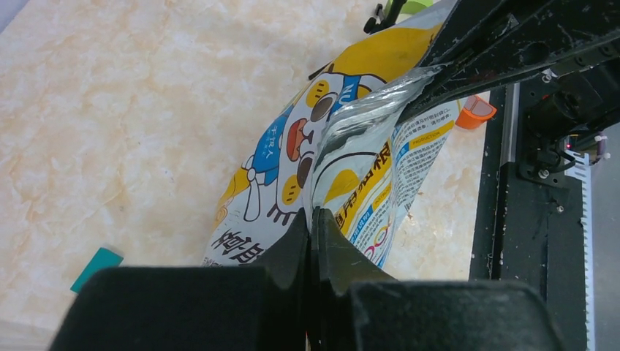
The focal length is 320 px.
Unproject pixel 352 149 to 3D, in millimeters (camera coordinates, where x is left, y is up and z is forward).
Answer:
(-17, 12, 143)

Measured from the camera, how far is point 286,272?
3.17 inches

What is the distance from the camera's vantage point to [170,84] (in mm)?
440

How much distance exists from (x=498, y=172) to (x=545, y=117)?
9.8 centimetres

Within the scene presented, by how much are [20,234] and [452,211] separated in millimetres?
529

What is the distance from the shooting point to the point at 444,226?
42.3 centimetres

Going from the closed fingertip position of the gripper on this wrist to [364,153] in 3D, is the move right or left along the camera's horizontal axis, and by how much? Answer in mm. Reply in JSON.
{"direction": "right", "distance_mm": 23}

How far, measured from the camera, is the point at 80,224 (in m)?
0.37

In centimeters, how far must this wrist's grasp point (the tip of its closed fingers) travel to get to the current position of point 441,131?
13.1

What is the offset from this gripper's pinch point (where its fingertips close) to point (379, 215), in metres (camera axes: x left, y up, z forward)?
(-0.044, -0.007, 0.064)

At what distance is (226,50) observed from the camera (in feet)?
1.54

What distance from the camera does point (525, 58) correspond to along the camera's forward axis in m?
0.11

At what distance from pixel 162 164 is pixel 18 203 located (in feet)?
0.54

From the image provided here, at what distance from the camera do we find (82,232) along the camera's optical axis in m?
0.36

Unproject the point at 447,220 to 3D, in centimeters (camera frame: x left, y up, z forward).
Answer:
(-17.9, -6.1, 42.6)

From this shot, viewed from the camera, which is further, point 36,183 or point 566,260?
point 566,260

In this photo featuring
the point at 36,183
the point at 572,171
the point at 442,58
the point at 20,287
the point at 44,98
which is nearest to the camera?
the point at 442,58

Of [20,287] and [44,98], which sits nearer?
[20,287]

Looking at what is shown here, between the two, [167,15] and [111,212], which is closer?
[111,212]

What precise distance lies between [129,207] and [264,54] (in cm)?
28.3

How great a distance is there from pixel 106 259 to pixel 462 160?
1.559 feet

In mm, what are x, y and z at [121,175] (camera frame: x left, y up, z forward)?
(241, 0, 391)

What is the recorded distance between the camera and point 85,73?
0.43m

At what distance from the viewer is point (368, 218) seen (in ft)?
0.67

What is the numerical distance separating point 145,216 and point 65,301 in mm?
117

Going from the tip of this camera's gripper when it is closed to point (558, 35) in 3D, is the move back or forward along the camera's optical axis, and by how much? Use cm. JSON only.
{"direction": "back", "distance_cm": 4.9}

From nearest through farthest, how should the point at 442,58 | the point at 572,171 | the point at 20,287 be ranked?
the point at 442,58, the point at 20,287, the point at 572,171
